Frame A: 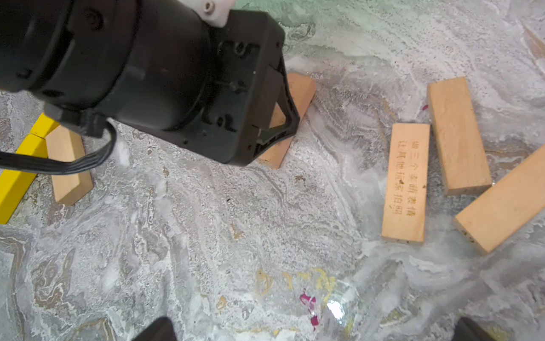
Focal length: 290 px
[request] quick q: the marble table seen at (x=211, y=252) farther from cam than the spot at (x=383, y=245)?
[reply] yes
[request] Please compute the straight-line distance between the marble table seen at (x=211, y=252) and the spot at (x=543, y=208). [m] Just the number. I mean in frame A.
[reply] 0.219
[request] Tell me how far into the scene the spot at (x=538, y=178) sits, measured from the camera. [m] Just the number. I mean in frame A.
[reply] 0.145
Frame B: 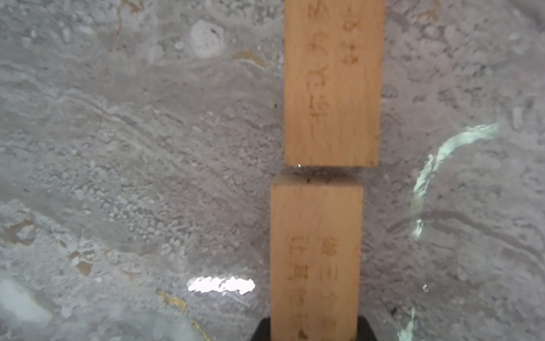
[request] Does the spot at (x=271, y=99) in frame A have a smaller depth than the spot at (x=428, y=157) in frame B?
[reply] no
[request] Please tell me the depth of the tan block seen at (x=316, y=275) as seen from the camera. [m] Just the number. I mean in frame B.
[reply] 0.077
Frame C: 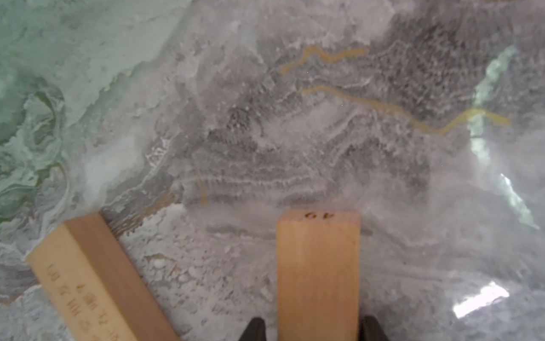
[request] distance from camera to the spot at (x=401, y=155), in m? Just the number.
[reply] 0.085
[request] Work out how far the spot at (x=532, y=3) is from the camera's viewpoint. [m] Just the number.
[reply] 0.070
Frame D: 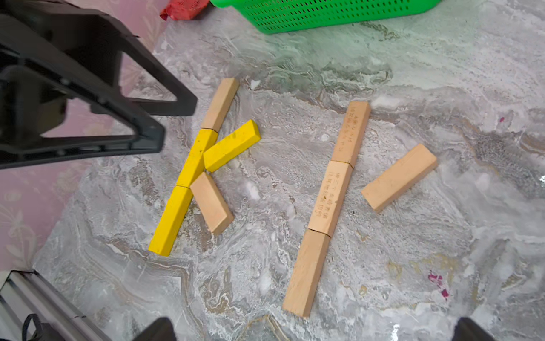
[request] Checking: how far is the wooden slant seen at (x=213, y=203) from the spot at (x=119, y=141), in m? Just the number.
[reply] 0.230
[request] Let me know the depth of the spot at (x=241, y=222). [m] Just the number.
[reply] 0.373
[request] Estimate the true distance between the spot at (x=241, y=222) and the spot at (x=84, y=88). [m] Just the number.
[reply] 0.244
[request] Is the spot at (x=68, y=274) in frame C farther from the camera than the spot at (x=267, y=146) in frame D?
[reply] no
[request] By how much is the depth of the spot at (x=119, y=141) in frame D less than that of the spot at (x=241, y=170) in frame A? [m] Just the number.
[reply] 0.077
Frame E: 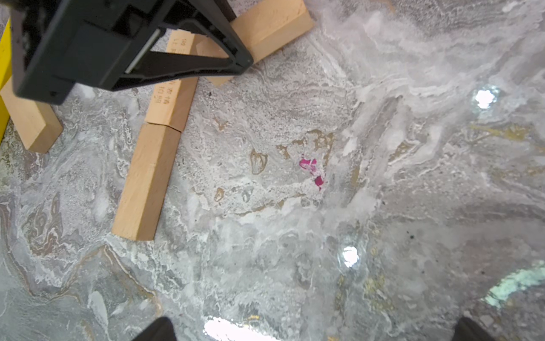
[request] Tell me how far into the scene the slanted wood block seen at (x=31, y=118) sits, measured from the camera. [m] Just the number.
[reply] 0.289
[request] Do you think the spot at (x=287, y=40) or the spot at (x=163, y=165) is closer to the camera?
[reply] spot at (x=287, y=40)
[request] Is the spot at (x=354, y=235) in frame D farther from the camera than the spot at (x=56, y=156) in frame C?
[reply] yes
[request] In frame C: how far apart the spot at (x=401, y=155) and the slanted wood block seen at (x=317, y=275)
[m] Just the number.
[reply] 0.043
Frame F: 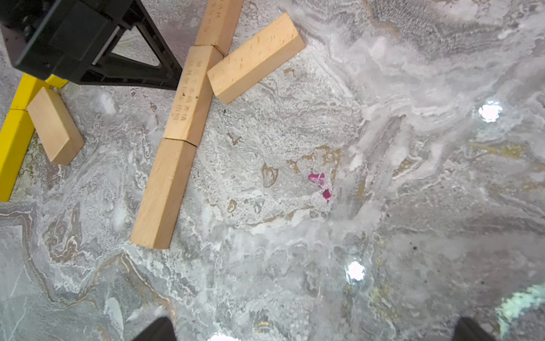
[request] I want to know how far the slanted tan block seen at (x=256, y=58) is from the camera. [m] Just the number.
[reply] 0.213
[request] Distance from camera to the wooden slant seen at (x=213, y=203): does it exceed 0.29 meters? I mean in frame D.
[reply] yes
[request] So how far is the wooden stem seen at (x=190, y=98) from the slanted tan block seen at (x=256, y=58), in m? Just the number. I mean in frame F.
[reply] 0.060
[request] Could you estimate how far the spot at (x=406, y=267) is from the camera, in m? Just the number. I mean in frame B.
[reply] 0.088
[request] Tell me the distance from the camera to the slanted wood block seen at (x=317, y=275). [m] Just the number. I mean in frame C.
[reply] 0.083
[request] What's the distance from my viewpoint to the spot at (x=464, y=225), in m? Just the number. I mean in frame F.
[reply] 0.139
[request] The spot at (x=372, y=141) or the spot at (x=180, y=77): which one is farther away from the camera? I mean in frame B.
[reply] spot at (x=180, y=77)
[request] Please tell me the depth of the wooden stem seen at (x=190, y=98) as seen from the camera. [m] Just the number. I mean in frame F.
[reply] 0.233
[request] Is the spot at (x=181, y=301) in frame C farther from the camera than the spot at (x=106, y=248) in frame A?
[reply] no
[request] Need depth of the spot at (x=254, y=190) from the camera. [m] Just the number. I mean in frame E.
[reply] 0.187
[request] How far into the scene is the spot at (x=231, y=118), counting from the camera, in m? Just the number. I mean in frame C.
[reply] 0.103
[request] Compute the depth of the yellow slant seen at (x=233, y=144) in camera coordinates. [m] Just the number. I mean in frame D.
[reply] 0.419
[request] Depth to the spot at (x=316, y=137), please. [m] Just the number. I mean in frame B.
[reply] 0.073
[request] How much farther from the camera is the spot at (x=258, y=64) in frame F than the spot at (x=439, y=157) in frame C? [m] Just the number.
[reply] 0.129
